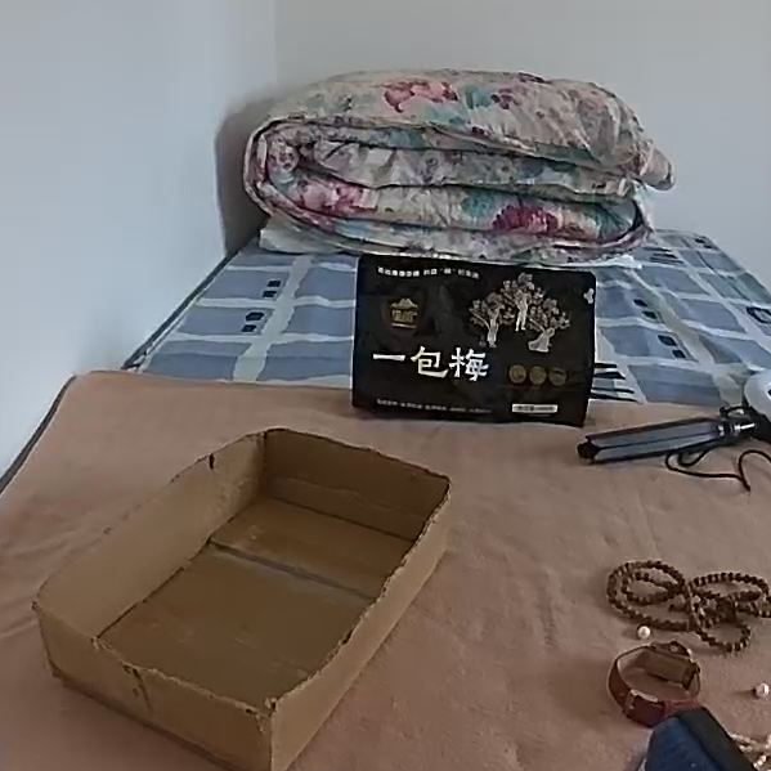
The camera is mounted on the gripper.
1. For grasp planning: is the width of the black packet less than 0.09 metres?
No.
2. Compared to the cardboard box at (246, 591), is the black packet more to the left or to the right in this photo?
Right.
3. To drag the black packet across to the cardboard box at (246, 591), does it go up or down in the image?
Down.
